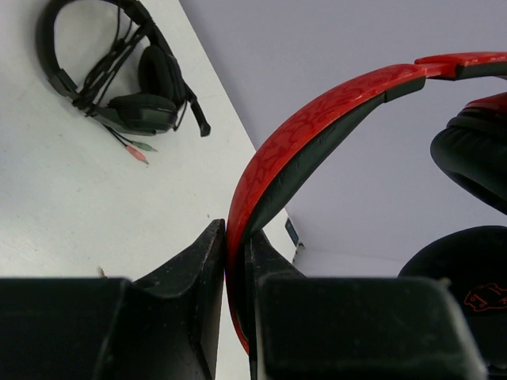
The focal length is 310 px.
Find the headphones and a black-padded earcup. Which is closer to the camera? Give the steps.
Headphones: pixel (148, 112), depth ≈ 39.5 cm
Black-padded earcup: pixel (470, 154), depth ≈ 12.5 cm
Comparison: 12.5 < 39.5
Closer: black-padded earcup
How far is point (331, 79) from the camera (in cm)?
54.3
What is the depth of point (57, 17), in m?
0.36
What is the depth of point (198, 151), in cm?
57.3
